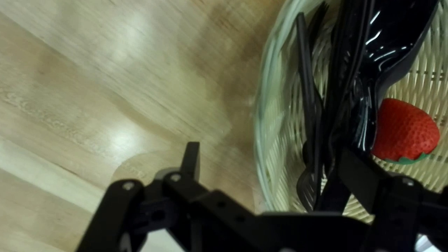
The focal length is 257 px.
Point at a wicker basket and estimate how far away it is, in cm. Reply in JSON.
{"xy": [260, 140], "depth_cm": 16.8}
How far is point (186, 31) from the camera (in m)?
0.173
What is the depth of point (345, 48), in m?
0.147
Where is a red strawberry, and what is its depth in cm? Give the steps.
Location: (406, 130)
Edges: (402, 159), (412, 105)
Apparent span = sqrt((412 - 402)^2 + (159 - 105)^2) = 55 px
Actual span: about 3.9 cm
Distance = focal length * actual span / apparent span = 257 * 3.9 / 55 = 18.2 cm
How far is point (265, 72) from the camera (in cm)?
15.0
